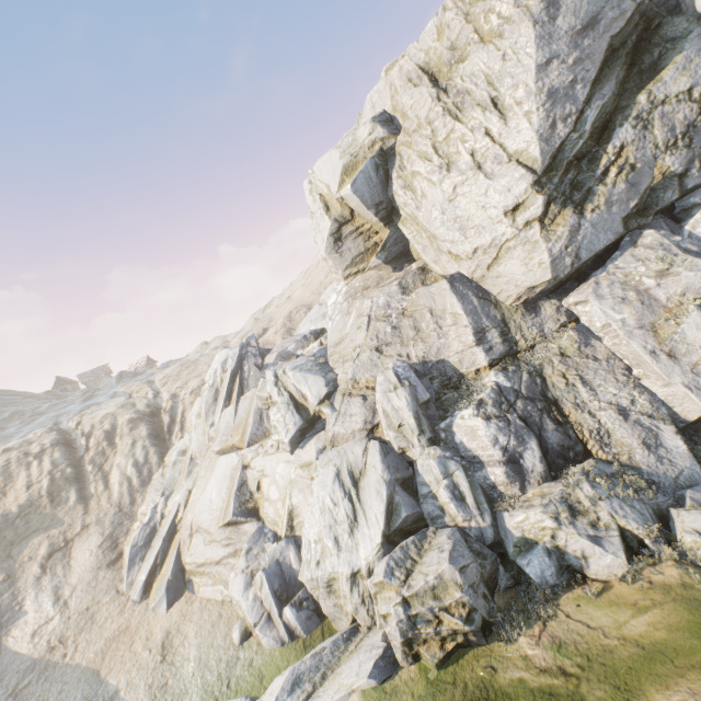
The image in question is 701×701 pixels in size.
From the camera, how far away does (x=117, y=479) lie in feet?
91.8

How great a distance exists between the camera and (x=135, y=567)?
808 inches

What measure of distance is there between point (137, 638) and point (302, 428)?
40.7ft

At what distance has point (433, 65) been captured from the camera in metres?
17.3

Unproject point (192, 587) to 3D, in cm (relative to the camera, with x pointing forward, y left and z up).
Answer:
(1827, 825, -1236)

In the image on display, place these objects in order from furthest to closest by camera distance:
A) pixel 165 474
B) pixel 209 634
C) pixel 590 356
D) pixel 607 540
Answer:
pixel 165 474 > pixel 209 634 > pixel 590 356 > pixel 607 540

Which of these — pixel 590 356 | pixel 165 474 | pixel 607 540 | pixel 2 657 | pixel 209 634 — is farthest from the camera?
pixel 165 474

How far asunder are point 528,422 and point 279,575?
12360mm

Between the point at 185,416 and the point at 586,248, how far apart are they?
33054mm

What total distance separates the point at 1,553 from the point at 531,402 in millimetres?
34371

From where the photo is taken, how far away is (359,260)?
23.3m

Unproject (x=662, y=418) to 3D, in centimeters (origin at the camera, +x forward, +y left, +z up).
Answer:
(1241, -1104, -242)

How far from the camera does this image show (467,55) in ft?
51.1

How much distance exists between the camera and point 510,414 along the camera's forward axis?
45.7 ft

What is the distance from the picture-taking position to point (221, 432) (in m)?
23.6

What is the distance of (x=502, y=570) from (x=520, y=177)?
48.3 ft

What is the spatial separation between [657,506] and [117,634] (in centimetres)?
2386

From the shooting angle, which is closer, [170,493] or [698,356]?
[698,356]

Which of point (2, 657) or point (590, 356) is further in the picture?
point (2, 657)

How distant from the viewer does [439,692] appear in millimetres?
9203

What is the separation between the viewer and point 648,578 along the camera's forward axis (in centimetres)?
913

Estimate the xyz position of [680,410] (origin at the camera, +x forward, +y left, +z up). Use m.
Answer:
(12.33, -11.62, -2.10)

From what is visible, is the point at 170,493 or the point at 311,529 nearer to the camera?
the point at 311,529
